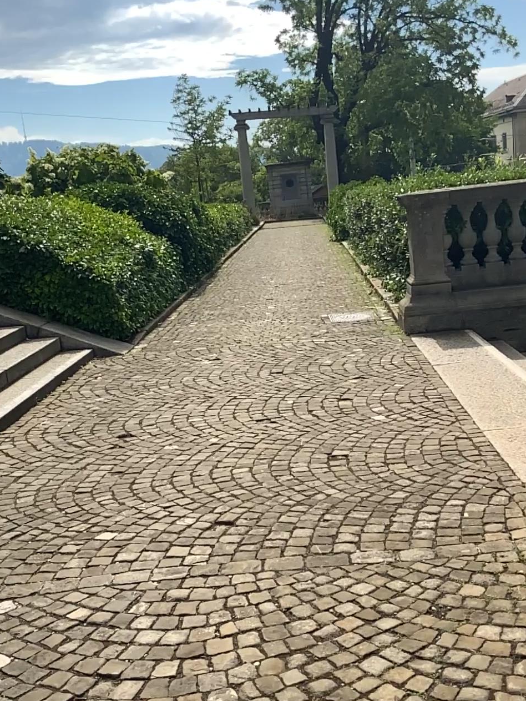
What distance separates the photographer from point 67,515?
15.4 feet

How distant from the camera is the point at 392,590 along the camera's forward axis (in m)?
3.35

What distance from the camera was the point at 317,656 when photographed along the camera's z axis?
2919 millimetres

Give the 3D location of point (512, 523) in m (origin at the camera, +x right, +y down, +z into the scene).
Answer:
(1.12, 0.78, 3.89)

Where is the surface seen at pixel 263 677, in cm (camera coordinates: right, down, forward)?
(0, 105, 283)

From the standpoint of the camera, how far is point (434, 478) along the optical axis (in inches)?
178

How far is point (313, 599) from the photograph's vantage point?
3343 mm

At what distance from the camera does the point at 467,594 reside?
10.7ft

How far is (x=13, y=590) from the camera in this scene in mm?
3778

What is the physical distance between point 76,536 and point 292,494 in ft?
3.52

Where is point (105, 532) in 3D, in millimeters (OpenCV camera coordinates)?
(-761, 881, 4327)

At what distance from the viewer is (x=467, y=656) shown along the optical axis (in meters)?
2.81

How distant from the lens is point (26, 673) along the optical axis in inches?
120
